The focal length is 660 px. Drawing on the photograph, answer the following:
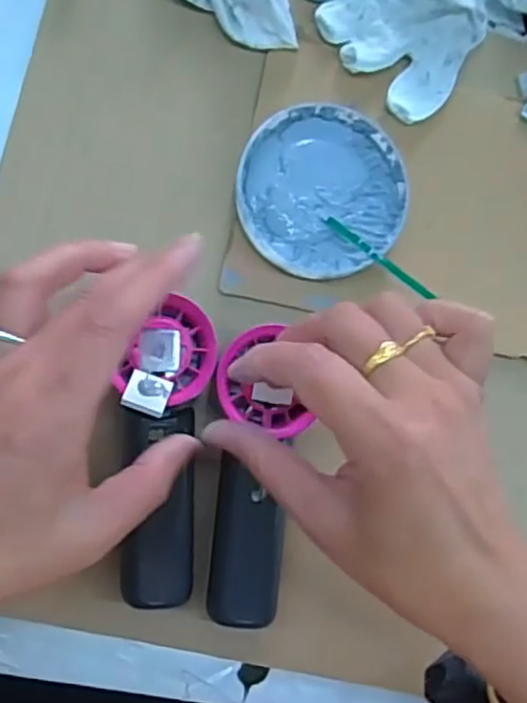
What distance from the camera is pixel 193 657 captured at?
36.0 cm

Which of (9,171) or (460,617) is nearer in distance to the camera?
(460,617)

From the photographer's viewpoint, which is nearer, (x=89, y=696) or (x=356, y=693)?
(x=356, y=693)

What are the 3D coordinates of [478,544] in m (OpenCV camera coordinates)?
(0.081, 0.073, 0.249)

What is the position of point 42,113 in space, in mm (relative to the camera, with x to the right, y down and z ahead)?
(-127, -137, 383)

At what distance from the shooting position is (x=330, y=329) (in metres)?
0.269

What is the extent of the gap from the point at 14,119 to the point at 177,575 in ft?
0.887

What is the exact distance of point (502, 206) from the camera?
1.449 feet

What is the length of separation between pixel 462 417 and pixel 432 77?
25.8 cm

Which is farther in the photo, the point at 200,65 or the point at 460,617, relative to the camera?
the point at 200,65

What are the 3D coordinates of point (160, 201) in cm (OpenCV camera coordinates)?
(-6.0, -8.8, 39.1)

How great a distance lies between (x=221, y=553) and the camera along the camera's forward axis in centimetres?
34.5

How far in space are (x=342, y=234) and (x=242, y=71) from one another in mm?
120

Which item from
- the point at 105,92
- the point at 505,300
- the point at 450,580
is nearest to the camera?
the point at 450,580

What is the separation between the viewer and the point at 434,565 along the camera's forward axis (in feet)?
0.801

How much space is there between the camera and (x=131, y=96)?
39.5cm

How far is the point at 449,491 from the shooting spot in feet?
0.794

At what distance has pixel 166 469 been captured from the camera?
0.938ft

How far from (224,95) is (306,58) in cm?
5.8

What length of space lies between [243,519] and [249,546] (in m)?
0.014

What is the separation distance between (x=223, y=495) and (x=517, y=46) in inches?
13.94

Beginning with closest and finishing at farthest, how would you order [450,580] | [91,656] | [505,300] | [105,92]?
1. [450,580]
2. [91,656]
3. [105,92]
4. [505,300]

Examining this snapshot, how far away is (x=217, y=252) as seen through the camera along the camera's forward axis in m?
0.391
